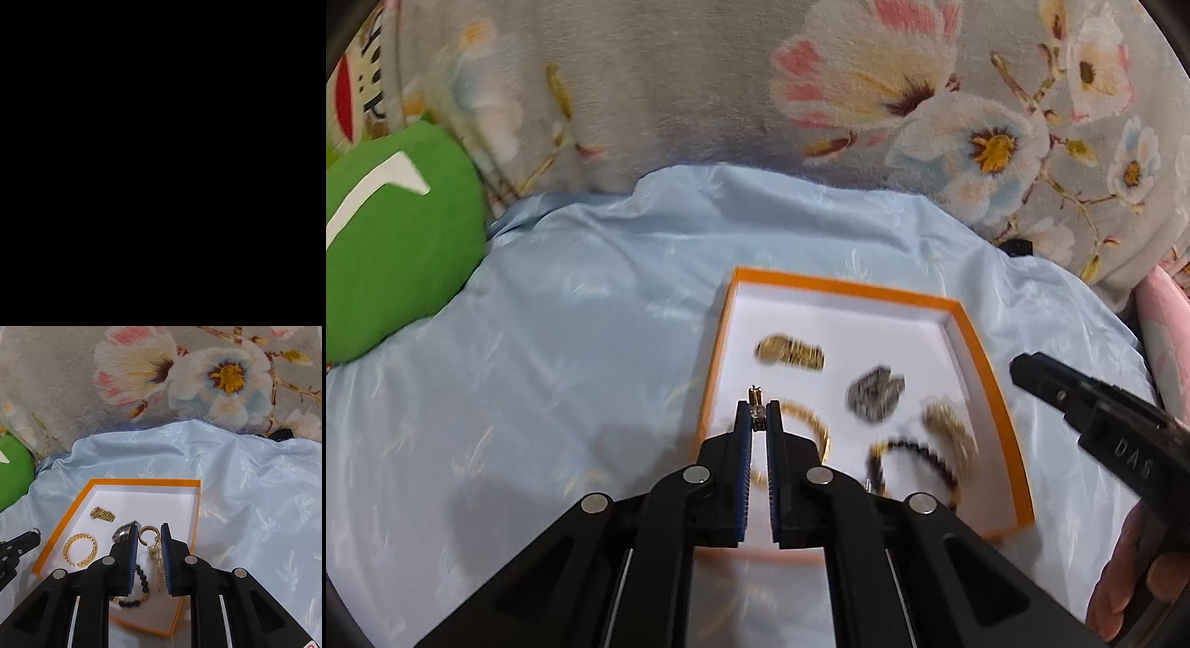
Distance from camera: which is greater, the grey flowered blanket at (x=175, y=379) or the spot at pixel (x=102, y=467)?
The spot at pixel (x=102, y=467) is more distant.

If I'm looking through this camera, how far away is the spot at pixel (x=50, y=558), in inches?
About 7.6 inches from the camera.

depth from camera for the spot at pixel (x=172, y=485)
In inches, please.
Estimated at 10.0 inches.

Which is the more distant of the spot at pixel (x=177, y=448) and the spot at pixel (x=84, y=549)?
The spot at pixel (x=177, y=448) is further.

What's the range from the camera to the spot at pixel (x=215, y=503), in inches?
Roughly 9.0 inches from the viewpoint.

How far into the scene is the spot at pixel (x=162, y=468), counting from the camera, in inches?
Depth: 11.4 inches.

